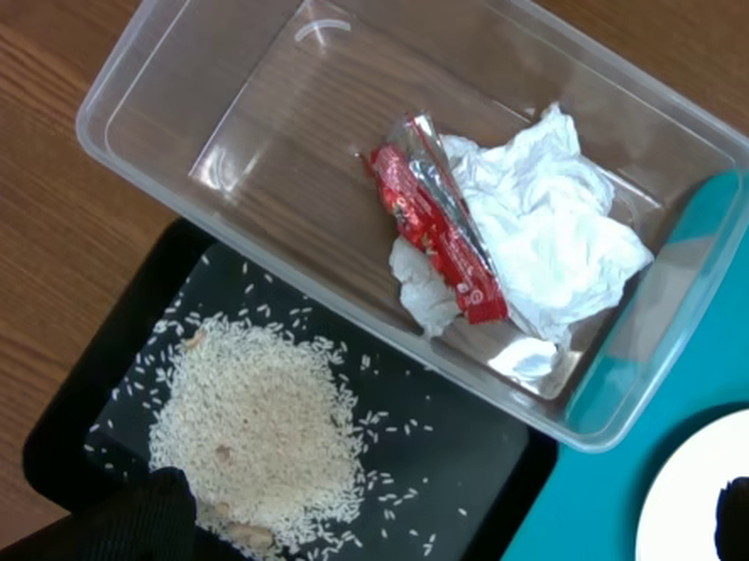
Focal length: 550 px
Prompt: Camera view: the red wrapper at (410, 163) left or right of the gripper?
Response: Left, no doubt.

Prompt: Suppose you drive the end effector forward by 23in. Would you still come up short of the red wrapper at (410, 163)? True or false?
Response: False.

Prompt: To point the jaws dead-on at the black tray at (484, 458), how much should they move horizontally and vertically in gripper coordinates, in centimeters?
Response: It's 1.7cm right and 17.8cm down in the gripper's frame.

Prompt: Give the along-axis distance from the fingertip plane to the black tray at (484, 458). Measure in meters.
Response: Around 0.211m to go.

